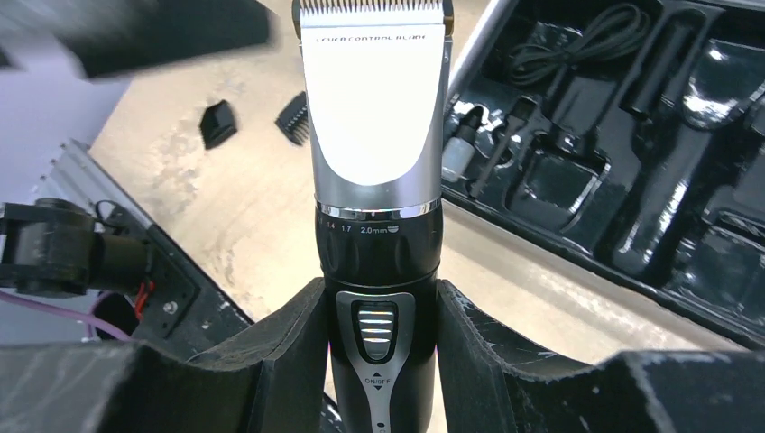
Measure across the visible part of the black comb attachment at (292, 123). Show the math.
Physical size ≈ 4.9 cm
Edges: (290, 101), (294, 144)
Size in pixels = sqrt((294 - 290)^2 + (144 - 101)^2) = 43 px
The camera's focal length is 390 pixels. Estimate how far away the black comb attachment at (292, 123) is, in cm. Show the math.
Distance from the camera = focal length * physical size / size in pixels = 390 * 4.9 / 43 = 44.4 cm
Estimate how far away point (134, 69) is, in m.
0.14
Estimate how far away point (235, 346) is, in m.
0.08
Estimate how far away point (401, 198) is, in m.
0.11
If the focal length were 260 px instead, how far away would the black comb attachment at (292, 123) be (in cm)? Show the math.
Distance from the camera = focal length * physical size / size in pixels = 260 * 4.9 / 43 = 29.6 cm
